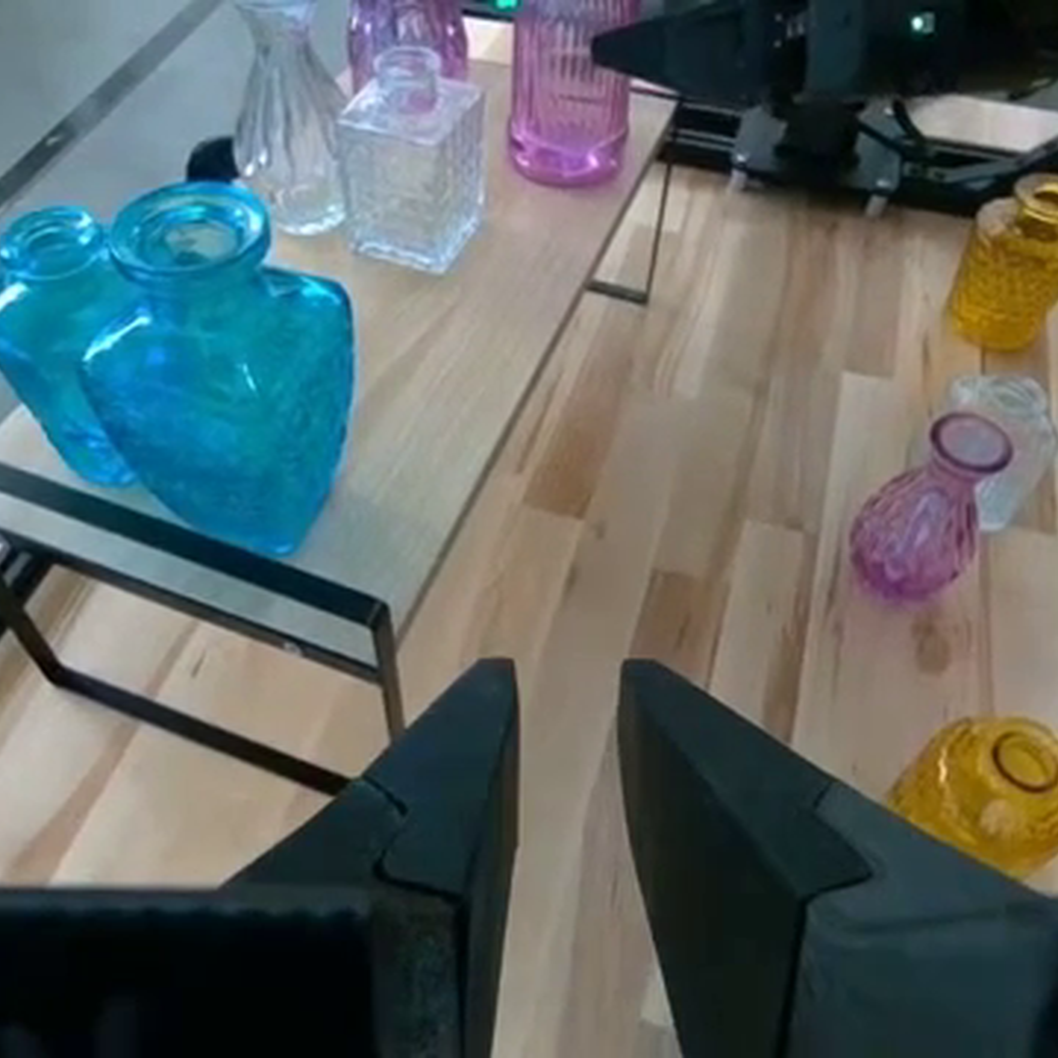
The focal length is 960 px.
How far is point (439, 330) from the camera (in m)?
0.430
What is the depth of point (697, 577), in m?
0.528
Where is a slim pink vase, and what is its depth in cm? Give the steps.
Pixel: (915, 524)
Edges: (898, 478), (976, 545)
Apparent size = √((976 - 898)² + (545 - 478)²) = 103 px
Real size ≈ 5.1 cm
Distance = focal length × real size / apparent size = 960 × 5.1 / 103 = 47.5 cm
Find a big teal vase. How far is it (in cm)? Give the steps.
Pixel: (224, 362)
Edges: (97, 338), (351, 391)
Apparent size = √((351 - 97)² + (391 - 338)²) = 259 px
Real size ≈ 8.0 cm
Distance = focal length × real size / apparent size = 960 × 8.0 / 259 = 29.7 cm
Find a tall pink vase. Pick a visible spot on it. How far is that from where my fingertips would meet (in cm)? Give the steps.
Where the fingertips would meet: pixel (582, 703), depth ≈ 11.0 cm
Tall pink vase: pixel (568, 119), depth ≈ 47.0 cm
Ahead = object depth - fingertip depth = 47.0 - 11.0 = 36.0 cm
Right of the fingertips ≈ 2.7 cm
Down from the fingertips ≈ -22.6 cm
Distance = √(ahead² + right² + down²) = √(36.0² + 2.7² + (-22.6)²) = 42.6 cm
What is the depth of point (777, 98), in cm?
40.7
